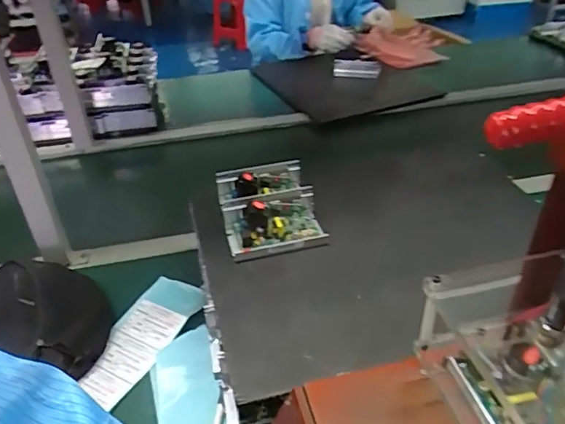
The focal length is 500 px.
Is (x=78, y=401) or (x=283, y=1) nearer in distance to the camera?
(x=78, y=401)

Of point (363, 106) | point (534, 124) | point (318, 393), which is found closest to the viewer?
point (534, 124)

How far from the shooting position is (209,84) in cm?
183.5

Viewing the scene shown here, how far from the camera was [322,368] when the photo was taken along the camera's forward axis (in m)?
0.519

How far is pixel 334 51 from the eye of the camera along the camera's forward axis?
177.2cm

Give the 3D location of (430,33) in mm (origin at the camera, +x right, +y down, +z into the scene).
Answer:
(777, -939, 2625)

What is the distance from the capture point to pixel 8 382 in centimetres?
28.1

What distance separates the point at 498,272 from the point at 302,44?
1.538m

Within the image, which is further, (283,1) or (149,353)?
(283,1)

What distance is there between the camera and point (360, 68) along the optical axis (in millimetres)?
1576

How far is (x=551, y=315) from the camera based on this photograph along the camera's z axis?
0.355 metres

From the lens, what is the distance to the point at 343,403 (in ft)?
1.526

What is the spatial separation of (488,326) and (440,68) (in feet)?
4.899

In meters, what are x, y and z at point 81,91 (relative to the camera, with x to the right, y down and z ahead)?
(-0.489, -0.293, 1.196)

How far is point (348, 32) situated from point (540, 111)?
1.590 meters

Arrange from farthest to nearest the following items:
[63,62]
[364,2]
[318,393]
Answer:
1. [364,2]
2. [63,62]
3. [318,393]

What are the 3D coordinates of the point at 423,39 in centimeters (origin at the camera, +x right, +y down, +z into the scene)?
(75.2, -92.0, 267.0)

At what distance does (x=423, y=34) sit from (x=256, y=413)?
2529 mm

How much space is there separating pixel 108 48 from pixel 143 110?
0.282 metres

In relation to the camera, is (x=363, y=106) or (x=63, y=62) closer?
(x=63, y=62)

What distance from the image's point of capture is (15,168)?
76.1cm

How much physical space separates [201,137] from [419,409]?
0.981m

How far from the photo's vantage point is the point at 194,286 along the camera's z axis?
2.652ft
